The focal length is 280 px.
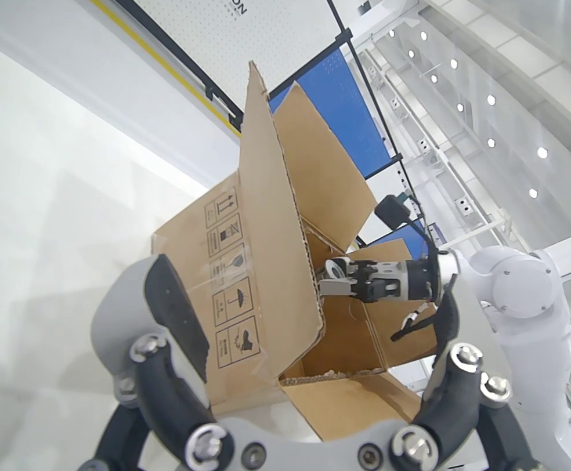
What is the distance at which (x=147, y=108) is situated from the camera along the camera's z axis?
165.6 centimetres

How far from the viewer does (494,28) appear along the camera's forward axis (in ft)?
15.685

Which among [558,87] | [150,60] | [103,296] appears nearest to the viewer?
[103,296]

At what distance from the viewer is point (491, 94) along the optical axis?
5.289 metres

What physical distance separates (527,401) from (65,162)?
65.7 centimetres

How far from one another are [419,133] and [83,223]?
7662 mm

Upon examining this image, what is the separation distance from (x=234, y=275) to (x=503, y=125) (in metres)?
7.079

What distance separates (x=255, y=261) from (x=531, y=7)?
6693mm

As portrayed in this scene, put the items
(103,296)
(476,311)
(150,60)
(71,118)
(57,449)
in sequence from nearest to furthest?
(476,311), (57,449), (103,296), (71,118), (150,60)

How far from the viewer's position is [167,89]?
6.336 ft

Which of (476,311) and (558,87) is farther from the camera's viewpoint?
(558,87)

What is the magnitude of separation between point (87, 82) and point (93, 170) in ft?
4.450

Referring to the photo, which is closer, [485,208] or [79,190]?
[79,190]

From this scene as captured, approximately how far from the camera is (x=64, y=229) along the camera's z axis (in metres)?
0.303

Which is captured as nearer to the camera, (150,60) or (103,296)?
(103,296)

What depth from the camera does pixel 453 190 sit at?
6.283 metres

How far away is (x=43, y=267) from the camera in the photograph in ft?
0.884

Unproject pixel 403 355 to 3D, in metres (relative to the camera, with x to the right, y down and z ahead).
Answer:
(0.195, 0.200, 0.428)

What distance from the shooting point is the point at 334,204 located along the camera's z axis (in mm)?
476

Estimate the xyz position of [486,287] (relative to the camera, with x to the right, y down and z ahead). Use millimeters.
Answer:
(243, 62, 307)

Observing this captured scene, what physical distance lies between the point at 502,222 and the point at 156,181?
7.064 metres

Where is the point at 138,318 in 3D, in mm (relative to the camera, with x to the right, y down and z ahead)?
(-45, 25, 86)

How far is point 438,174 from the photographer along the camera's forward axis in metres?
6.457
